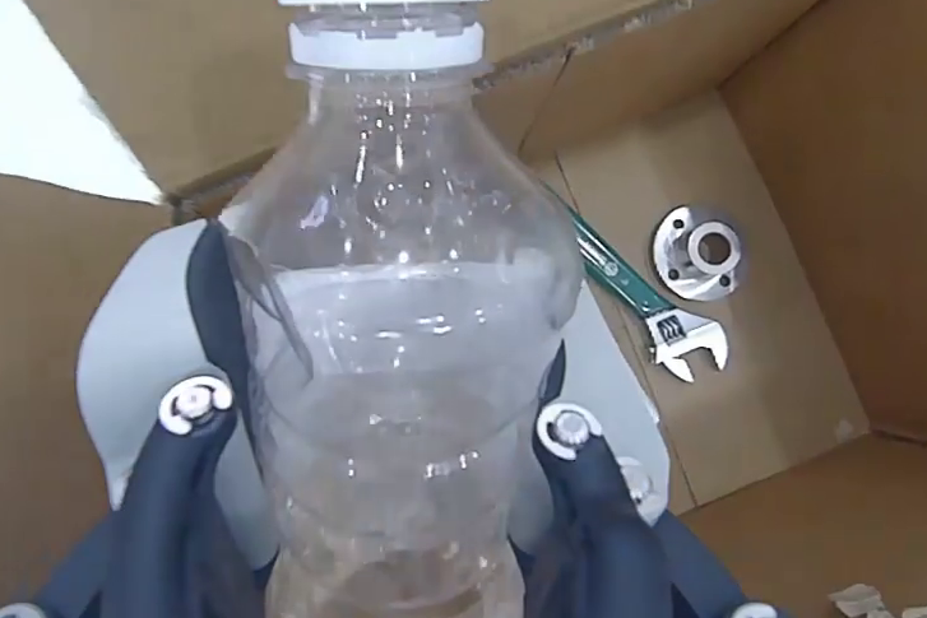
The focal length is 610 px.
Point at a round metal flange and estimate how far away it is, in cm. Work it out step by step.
Pixel: (696, 246)
Opposite edges: (693, 301), (700, 208)
Apparent size = sqrt((700 - 693)^2 + (301 - 208)^2) = 93 px
Real size: about 5.6 cm
Depth = focal length * real size / apparent size = 610 * 5.6 / 93 = 36.7 cm
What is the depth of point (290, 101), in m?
0.204
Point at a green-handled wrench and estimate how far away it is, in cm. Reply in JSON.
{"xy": [673, 330], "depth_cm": 35.2}
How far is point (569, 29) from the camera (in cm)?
21.6
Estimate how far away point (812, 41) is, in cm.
28.8
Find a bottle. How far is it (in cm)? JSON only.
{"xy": [407, 269], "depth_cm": 8.9}
